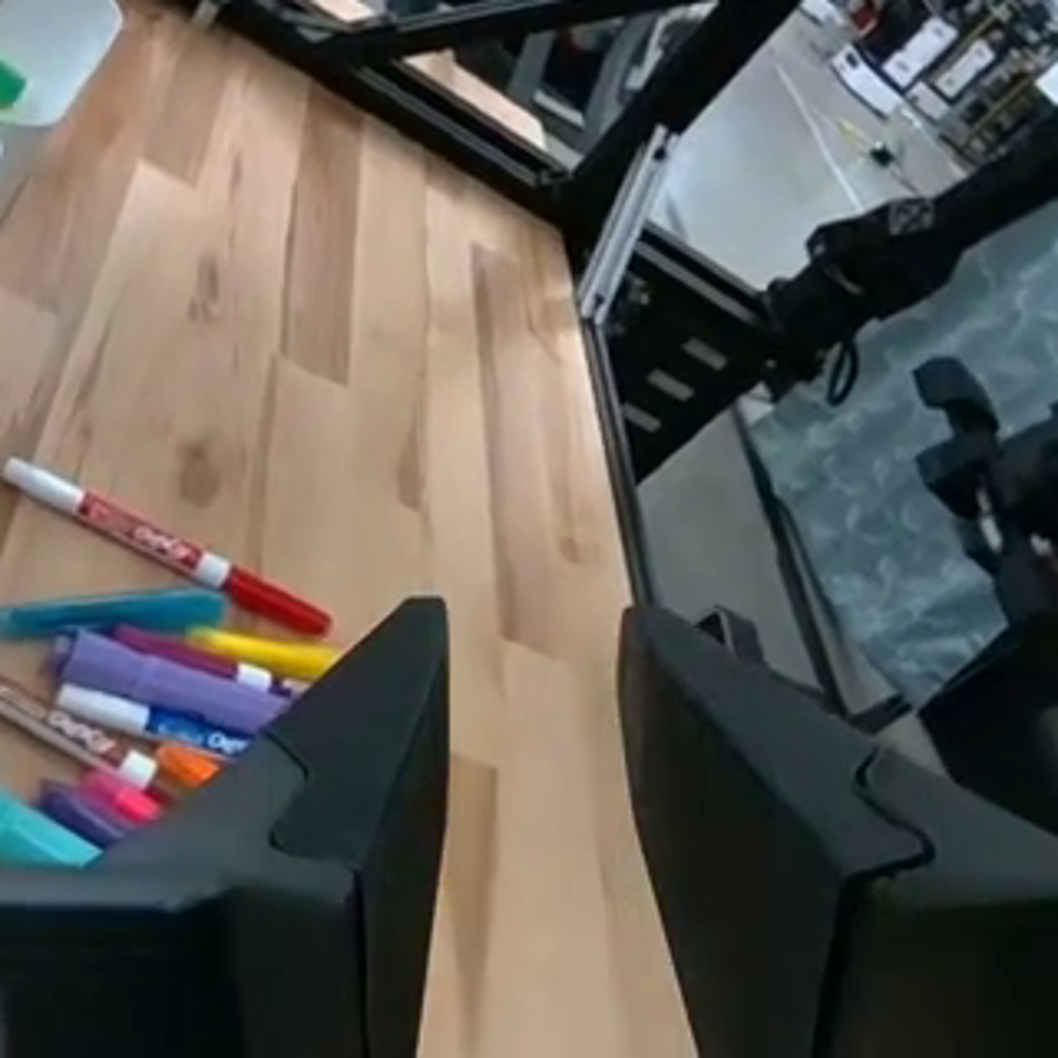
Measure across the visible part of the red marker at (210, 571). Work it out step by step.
Actual span ~ 13.3 cm
Endpoints: (5, 469), (325, 629)
Span in the image = sqrt((325 - 5)**2 + (629 - 469)**2) = 358 px
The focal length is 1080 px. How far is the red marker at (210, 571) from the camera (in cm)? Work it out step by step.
Distance from the camera = focal length * actual span / span in the image = 1080 * 13.3 / 358 = 40.1 cm
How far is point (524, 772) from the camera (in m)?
0.453
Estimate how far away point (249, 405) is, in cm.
49.6
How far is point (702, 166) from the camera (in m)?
3.701
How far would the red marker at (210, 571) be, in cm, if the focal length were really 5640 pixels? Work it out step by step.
Distance from the camera = focal length * actual span / span in the image = 5640 * 13.3 / 358 = 209.5 cm
